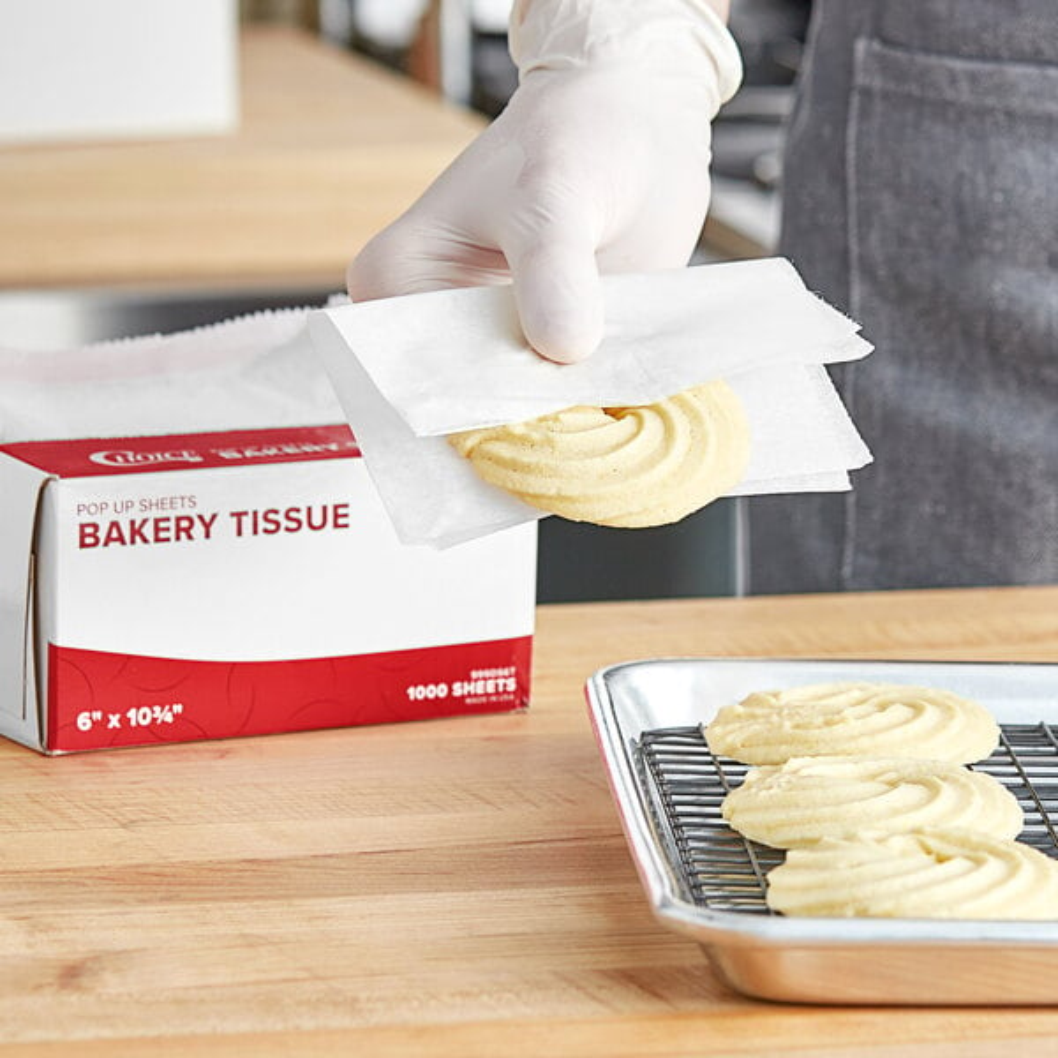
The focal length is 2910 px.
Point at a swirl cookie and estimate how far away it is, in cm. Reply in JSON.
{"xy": [619, 459], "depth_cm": 82.6}
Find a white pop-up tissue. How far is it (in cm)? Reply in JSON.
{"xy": [632, 365], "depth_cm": 84.0}
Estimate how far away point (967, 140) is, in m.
1.140
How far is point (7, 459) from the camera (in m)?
0.854
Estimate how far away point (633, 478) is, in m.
0.825
